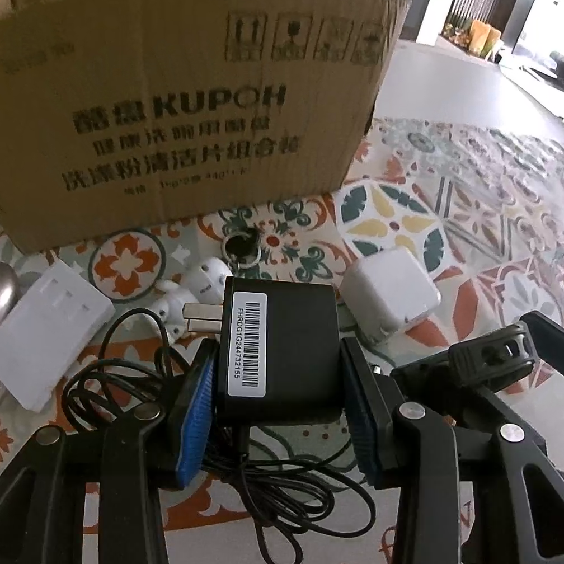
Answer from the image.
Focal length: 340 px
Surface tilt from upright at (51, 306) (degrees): 87
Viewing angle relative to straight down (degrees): 32
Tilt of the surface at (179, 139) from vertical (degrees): 3
